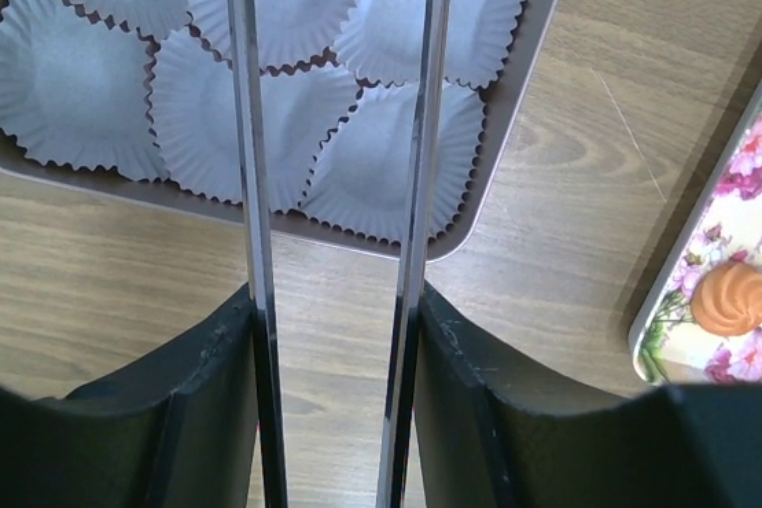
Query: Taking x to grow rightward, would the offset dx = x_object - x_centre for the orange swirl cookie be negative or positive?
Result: Positive.
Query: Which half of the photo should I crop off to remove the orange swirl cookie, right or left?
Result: Right.
